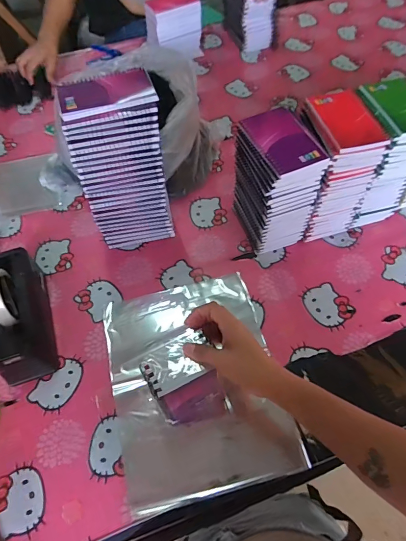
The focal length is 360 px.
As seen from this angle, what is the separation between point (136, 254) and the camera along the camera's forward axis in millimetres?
721

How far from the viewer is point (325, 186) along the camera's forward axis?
0.586 m

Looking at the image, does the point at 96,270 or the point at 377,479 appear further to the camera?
the point at 96,270

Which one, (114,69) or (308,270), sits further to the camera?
(114,69)

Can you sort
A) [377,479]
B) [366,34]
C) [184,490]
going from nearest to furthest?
[377,479] < [184,490] < [366,34]

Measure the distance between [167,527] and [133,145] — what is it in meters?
0.551

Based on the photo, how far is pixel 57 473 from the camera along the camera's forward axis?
525mm

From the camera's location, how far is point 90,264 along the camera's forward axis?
70.9 cm

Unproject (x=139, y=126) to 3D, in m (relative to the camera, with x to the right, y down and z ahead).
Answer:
(-0.092, -0.207, 0.520)

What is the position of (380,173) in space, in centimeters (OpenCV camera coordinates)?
(29.7, -16.3, 60.5)

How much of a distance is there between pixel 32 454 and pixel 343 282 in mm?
589

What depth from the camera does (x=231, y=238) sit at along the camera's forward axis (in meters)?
0.732

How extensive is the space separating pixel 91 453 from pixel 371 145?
0.622 m

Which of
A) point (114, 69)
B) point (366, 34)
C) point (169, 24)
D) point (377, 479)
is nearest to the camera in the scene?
point (377, 479)

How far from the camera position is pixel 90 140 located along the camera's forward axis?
524 mm

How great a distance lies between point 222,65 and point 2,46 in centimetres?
173.9

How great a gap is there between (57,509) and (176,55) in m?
0.883

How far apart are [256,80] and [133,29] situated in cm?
44.1

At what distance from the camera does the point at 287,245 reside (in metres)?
0.713

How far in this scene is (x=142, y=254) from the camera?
0.720m

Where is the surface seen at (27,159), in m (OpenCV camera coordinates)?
(-0.429, -0.272, 0.887)

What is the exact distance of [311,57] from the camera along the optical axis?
1.064 meters
